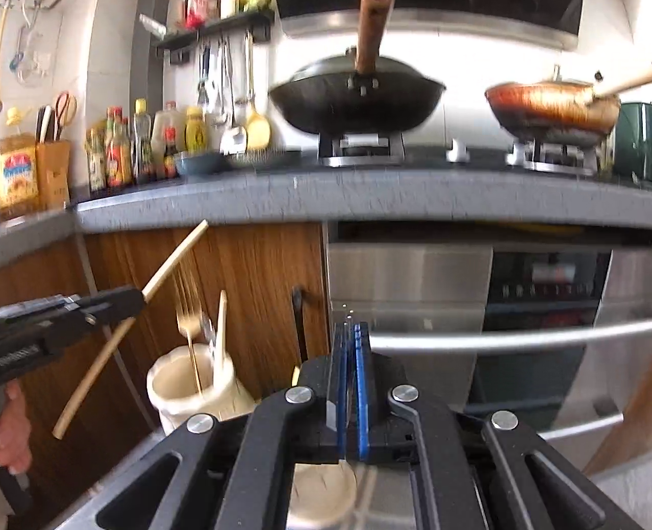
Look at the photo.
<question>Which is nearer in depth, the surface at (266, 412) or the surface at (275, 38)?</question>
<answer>the surface at (266, 412)</answer>
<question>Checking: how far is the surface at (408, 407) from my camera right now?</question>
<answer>about 73 mm</answer>
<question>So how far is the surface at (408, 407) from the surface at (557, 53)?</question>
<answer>about 1108 mm</answer>
